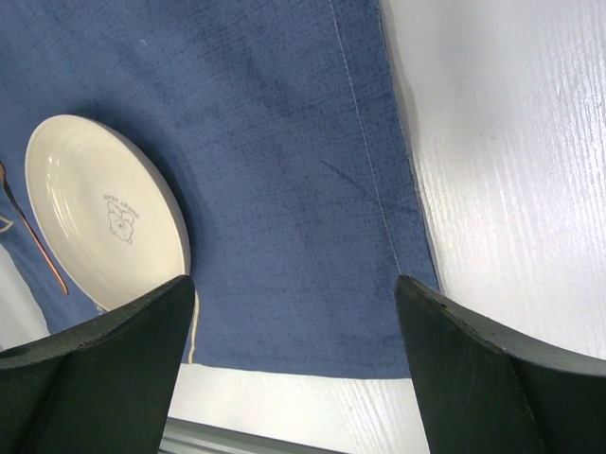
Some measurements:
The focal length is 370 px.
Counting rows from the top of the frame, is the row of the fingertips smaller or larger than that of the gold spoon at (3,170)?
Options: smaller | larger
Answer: larger
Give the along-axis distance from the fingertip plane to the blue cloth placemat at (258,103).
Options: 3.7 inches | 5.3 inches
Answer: 5.3 inches
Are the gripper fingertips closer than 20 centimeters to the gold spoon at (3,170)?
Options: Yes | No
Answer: No
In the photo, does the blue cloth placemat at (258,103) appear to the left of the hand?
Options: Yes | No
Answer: Yes
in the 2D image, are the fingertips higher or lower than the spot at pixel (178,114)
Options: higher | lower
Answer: lower
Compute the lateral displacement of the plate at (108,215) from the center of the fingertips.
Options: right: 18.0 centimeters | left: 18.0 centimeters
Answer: left: 18.0 centimeters
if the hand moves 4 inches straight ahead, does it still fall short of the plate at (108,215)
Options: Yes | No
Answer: Yes
